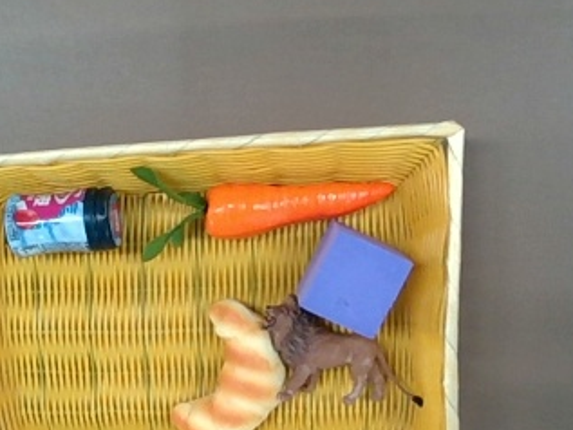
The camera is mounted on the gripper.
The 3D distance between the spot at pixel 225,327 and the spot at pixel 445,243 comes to 17.8 centimeters.
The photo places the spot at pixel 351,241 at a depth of 49.4 centimeters.
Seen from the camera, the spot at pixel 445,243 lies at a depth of 49.0 centimeters.
